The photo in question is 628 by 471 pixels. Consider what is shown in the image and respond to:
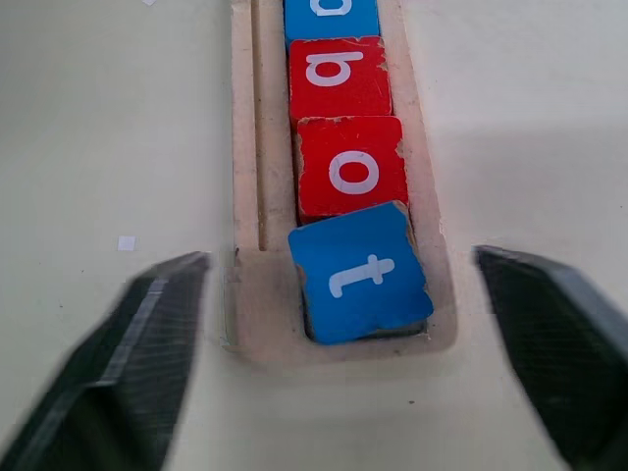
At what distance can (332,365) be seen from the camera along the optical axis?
9.9cm

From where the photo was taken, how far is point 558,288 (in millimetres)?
69

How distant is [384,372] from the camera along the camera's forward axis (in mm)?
98

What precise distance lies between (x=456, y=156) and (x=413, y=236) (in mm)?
32

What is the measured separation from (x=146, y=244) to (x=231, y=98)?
5.5 centimetres

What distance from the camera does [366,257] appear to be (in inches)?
3.86

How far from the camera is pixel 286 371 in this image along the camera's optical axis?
9.9 centimetres

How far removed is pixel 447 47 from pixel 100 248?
129 mm

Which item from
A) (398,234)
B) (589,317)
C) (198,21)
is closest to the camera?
(589,317)

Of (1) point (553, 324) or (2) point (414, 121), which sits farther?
(2) point (414, 121)

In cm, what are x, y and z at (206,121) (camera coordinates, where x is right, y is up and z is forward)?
(-3.4, 3.7, 12.6)

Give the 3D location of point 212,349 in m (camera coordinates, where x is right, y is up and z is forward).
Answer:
(-0.026, -0.030, 0.102)

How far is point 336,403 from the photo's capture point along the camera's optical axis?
9.7 centimetres

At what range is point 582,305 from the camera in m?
0.065

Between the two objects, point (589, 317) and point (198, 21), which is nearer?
point (589, 317)

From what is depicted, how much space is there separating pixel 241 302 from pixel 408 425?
0.052m

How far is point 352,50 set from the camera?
0.406ft

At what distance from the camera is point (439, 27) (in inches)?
5.23

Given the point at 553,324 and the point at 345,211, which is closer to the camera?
the point at 553,324

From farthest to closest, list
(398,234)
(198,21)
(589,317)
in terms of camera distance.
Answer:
1. (198,21)
2. (398,234)
3. (589,317)

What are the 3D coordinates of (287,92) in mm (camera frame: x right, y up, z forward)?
(-7, 46, 123)

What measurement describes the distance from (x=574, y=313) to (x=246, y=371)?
74mm
